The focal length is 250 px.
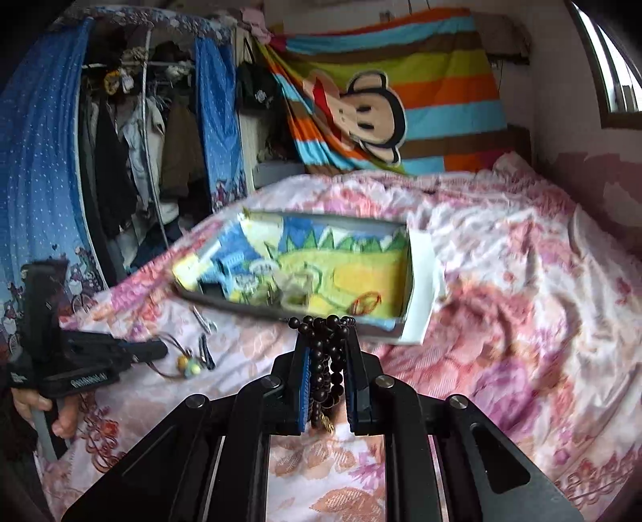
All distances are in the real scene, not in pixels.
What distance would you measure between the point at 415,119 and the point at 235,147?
1117mm

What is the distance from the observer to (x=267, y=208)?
0.600 meters

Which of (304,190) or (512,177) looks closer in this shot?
(304,190)

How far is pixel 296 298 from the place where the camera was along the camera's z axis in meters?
0.311

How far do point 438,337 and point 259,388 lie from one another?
255mm

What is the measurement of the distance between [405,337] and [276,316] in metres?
0.161

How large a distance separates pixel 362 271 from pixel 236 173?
3.796 ft

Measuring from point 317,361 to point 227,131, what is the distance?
133.7 centimetres

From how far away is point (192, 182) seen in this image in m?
1.023

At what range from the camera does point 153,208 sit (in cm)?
95.3

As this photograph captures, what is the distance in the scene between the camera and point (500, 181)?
1.044m

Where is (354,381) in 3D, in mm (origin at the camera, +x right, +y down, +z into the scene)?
(10, 36, 75)

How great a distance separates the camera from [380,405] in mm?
66

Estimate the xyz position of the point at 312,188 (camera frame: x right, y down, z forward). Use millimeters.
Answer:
(-31, -259, 750)

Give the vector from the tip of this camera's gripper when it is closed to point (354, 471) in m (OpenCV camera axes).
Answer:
(0.023, 0.111, 0.007)

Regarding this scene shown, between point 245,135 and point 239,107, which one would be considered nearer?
point 239,107

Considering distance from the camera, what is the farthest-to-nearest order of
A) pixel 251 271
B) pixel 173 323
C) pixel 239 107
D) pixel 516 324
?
pixel 239 107, pixel 251 271, pixel 173 323, pixel 516 324

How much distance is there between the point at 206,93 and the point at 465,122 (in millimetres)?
1539

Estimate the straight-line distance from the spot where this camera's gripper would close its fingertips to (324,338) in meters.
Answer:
0.020

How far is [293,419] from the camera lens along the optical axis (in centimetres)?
6.1

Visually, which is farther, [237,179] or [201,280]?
[237,179]

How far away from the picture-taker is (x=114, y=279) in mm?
710

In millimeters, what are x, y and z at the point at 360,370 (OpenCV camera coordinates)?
(13, 35, 80)

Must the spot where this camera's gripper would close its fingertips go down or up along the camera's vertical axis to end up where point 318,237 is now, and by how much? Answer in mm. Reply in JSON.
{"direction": "up", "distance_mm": 99}

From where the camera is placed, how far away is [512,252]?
1.403 feet

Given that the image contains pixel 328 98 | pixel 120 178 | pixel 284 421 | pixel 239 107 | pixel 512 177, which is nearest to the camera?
pixel 284 421

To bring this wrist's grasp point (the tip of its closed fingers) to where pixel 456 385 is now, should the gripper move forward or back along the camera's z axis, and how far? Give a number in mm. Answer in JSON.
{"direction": "forward", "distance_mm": 57}
